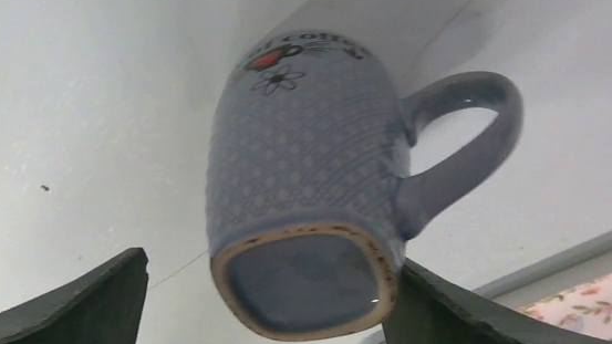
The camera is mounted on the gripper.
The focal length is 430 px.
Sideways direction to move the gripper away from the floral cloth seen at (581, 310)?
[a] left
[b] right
[a] left
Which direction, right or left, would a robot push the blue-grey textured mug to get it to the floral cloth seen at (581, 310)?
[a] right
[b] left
[a] right
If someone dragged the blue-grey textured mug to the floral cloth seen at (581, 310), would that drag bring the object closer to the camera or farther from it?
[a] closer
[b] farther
[b] farther
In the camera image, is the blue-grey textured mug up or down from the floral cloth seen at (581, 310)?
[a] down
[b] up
[b] up
